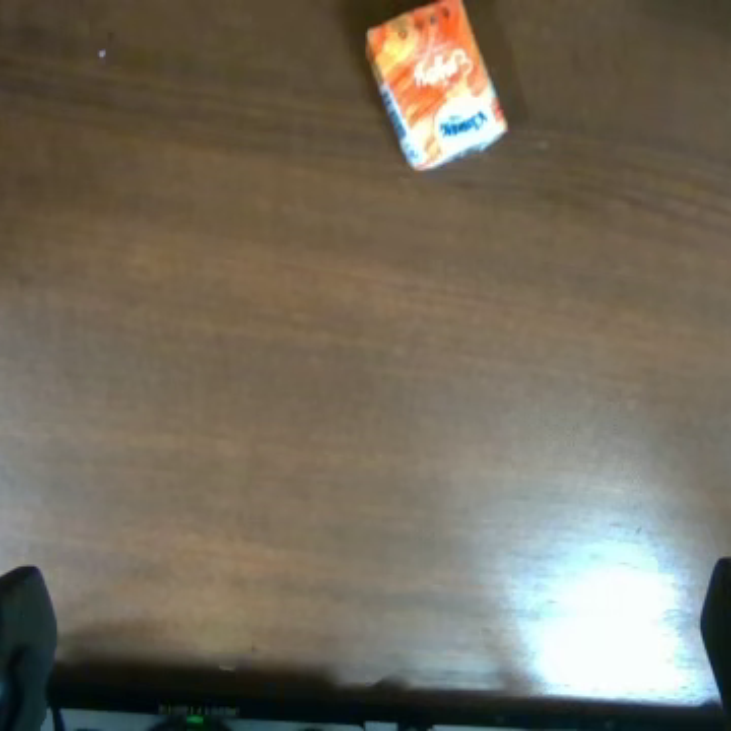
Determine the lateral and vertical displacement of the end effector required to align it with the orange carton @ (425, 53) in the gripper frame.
2.2 cm right, then 6.8 cm up
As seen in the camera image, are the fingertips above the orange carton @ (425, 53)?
no
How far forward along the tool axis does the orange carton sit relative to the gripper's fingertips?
approximately 30.5 cm
